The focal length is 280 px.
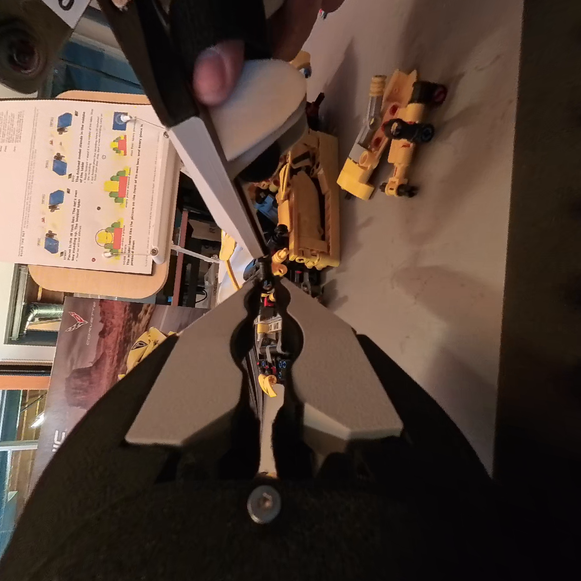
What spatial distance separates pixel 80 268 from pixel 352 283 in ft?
1.551

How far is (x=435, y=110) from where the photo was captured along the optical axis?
144 mm

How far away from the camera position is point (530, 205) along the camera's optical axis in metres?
0.085

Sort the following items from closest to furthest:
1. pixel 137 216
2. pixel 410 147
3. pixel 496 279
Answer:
pixel 496 279, pixel 410 147, pixel 137 216

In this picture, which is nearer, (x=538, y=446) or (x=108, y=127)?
(x=538, y=446)

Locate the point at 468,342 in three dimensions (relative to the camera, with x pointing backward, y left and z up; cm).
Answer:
(-11.1, -6.7, -2.0)

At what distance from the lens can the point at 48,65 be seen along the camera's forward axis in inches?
5.98

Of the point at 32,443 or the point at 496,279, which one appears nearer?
the point at 496,279

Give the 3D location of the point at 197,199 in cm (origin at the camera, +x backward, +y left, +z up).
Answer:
(-223.4, 74.9, 70.9)

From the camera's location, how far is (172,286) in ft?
5.592

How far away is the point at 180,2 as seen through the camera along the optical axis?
0.329 feet

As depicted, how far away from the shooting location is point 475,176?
120mm

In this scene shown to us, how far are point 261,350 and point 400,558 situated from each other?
0.204 meters

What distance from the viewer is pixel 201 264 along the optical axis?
357.8 centimetres

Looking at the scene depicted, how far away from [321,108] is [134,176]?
1.155ft

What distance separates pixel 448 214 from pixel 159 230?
0.419 meters

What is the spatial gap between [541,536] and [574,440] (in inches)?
1.02

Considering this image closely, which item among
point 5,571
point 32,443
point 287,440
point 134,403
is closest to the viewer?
point 5,571

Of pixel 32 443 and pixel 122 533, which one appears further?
pixel 32 443

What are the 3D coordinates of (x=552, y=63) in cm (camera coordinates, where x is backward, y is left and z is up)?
(-8.5, -7.0, 6.0)

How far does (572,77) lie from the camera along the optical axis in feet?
0.262

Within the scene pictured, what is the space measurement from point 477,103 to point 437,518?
0.145 m

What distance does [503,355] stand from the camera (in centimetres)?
8.6
